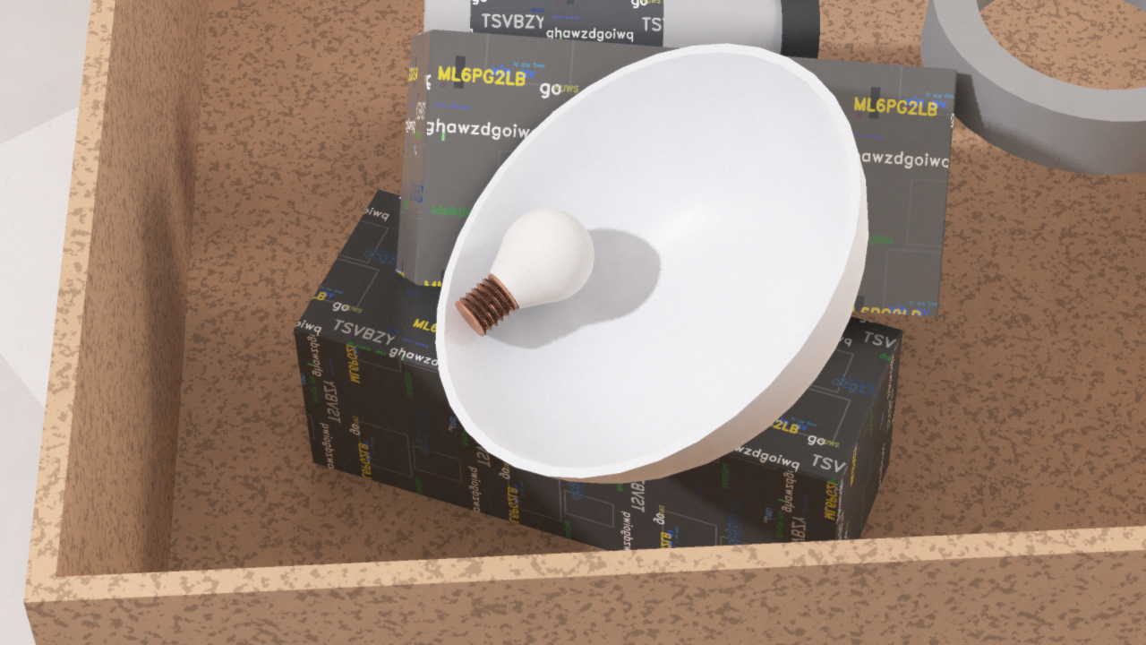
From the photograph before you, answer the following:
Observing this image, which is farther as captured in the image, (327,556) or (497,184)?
(327,556)

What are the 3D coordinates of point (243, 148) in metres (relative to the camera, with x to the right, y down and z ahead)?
(-0.126, -0.066, 1.039)

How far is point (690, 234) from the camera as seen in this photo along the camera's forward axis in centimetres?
83.9

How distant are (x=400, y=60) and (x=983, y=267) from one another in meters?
0.24

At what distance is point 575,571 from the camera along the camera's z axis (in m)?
0.70

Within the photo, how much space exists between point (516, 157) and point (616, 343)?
0.07 meters

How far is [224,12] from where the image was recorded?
1091 mm

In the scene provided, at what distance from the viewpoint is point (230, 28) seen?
1085 millimetres

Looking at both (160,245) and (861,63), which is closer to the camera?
(861,63)

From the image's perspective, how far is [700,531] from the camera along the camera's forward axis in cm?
88.1

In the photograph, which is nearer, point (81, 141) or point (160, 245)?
point (81, 141)

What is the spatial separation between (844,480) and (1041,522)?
102 mm

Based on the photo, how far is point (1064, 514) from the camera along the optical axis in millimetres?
915

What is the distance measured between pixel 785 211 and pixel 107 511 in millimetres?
219

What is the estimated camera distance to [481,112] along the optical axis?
839 mm

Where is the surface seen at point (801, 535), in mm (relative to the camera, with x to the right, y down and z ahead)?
(72, 67, 862)

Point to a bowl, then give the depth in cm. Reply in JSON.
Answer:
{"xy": [677, 272], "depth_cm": 83.6}

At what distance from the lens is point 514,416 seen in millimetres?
808
